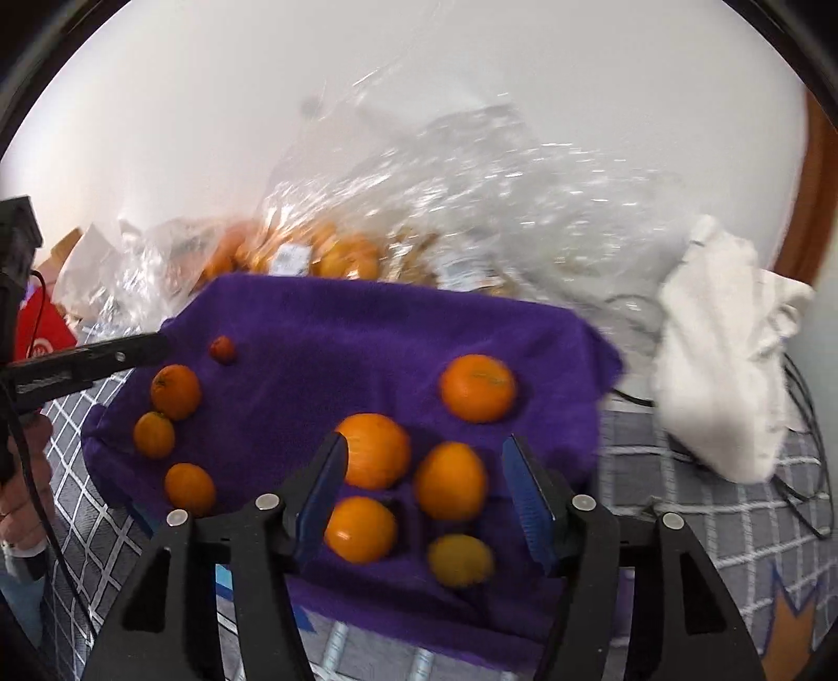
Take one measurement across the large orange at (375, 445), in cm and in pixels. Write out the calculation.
True size ≈ 3.9 cm
Opposite edges: (371, 413), (382, 489)
Size in pixels = √((382 − 371)² + (489 − 413)²) = 77 px
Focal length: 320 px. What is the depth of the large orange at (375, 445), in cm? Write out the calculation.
Depth = focal length × true size ÷ size in pixels = 320 × 3.9 ÷ 77 = 16.2 cm
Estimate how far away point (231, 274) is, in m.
0.265
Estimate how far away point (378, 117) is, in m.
0.268
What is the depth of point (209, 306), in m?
0.250
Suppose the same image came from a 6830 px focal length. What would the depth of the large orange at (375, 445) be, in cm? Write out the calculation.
Depth = focal length × true size ÷ size in pixels = 6830 × 3.9 ÷ 77 = 345.9 cm
